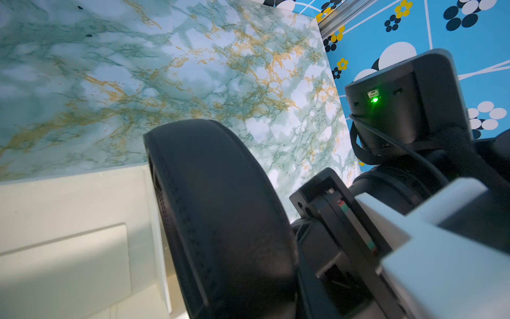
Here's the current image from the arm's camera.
[request] Which side would I find the off-white rectangular plastic storage tray near x=68, y=221 on relative to my fingers, left or right?
[reply] Left.
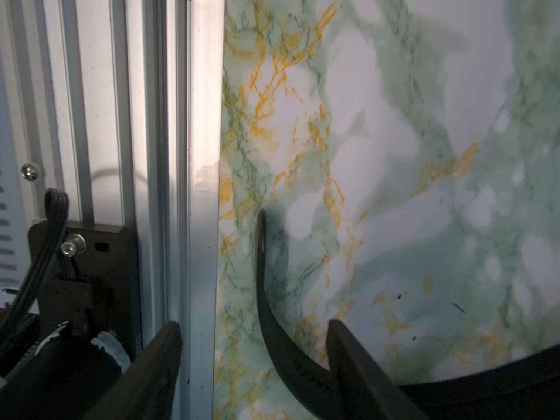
[request] Which side would I find the aluminium rail near x=147, y=130 on relative to my fingers, left or right?
[reply] Left.
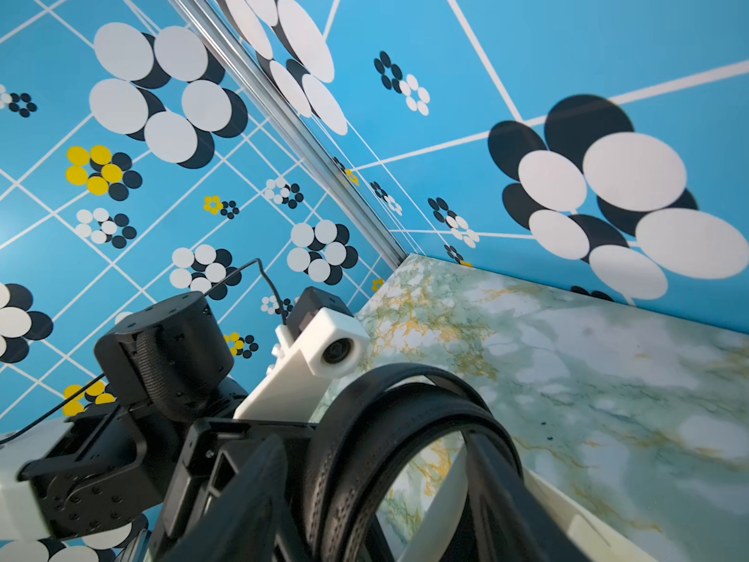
[request] Which side would I find the black coil near x=337, y=462 on relative to my fingers, left or right?
[reply] Left.
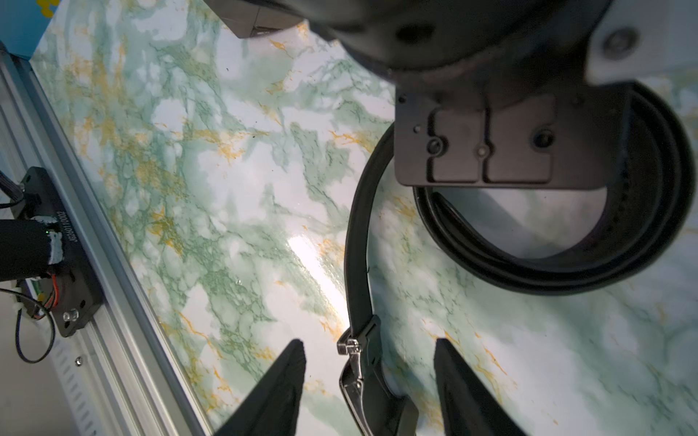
[request] Which side would I find the loosely wound black belt near x=548, y=272 on relative to my fingers, left or right?
[reply] Right.
